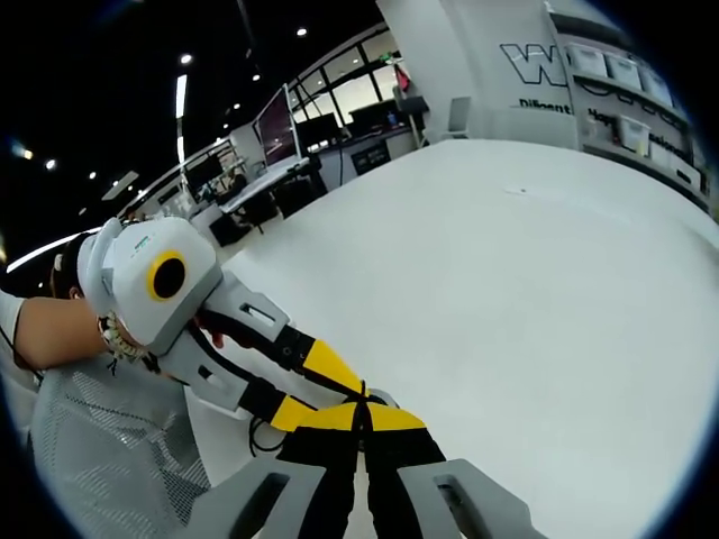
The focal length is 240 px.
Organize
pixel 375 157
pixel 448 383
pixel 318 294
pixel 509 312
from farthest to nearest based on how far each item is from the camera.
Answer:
pixel 375 157 > pixel 318 294 > pixel 509 312 > pixel 448 383

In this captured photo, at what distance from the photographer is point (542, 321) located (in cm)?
15.8

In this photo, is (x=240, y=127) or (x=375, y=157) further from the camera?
(x=240, y=127)

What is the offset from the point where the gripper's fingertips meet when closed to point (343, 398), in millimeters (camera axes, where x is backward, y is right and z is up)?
(-43, -19, -25)

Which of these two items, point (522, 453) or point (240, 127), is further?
point (240, 127)

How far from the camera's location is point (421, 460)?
0.06 metres

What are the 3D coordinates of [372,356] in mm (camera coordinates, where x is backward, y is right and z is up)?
(-192, 8, -59)

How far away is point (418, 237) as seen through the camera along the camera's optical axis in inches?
12.28

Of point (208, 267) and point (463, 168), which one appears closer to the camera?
point (208, 267)

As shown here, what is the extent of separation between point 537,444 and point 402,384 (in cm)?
11.0

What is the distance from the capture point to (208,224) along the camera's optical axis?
9.794 feet

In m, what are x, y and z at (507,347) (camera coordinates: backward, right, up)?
(-0.155, 0.112, -0.048)

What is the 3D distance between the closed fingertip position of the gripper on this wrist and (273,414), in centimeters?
5.7

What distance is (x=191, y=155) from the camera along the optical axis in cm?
367.3

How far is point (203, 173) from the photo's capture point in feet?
8.48

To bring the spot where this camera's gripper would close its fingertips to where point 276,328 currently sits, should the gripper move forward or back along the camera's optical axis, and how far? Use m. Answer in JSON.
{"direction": "forward", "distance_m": 0.019}

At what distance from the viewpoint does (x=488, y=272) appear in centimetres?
22.1

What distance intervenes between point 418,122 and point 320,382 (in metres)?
2.62

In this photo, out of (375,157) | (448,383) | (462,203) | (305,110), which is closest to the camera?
(448,383)

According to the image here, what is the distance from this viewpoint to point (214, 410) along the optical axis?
0.611 feet

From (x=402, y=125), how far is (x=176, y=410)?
8.935 ft

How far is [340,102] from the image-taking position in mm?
3075

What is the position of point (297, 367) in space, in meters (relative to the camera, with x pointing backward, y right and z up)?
(-0.138, -0.041, -0.051)

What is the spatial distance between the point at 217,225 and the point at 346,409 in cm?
381.5

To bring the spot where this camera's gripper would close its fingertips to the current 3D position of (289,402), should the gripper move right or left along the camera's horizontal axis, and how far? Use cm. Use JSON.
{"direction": "left", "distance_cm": 4.6}

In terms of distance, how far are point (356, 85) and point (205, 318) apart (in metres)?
4.03

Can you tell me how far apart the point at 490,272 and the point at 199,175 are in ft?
12.26
